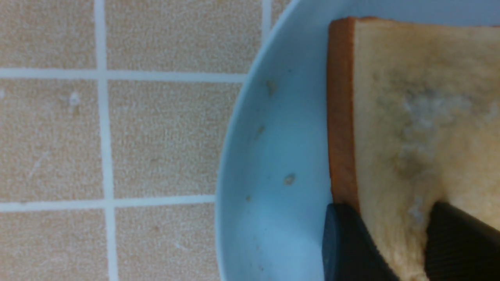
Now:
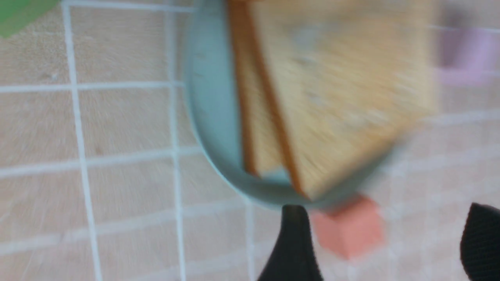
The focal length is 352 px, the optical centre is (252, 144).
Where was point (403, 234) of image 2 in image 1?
out of view
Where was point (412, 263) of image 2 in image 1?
out of view
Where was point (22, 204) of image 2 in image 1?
out of view
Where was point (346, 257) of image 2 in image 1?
out of view
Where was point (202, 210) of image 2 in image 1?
out of view
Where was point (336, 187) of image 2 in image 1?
out of view
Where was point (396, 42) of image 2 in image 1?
out of view
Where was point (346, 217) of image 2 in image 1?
out of view
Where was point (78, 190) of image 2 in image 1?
out of view
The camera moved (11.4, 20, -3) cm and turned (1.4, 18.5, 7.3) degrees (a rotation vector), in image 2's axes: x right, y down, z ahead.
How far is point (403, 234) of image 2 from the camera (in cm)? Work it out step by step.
Match in image 1: out of view, so can't triangulate
Depth by eye ≈ 34.1 cm
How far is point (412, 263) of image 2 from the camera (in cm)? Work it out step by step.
Match in image 1: out of view, so can't triangulate
Depth by eye ≈ 35.4 cm
